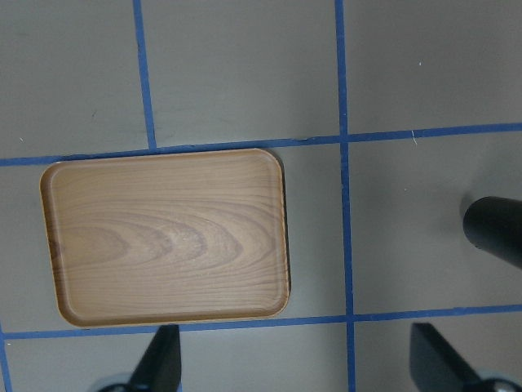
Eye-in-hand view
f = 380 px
Please find the distance between the tray at column 161, row 238 and the gripper's fingertips.
A: 36.9 centimetres
B: 25.7 centimetres
A
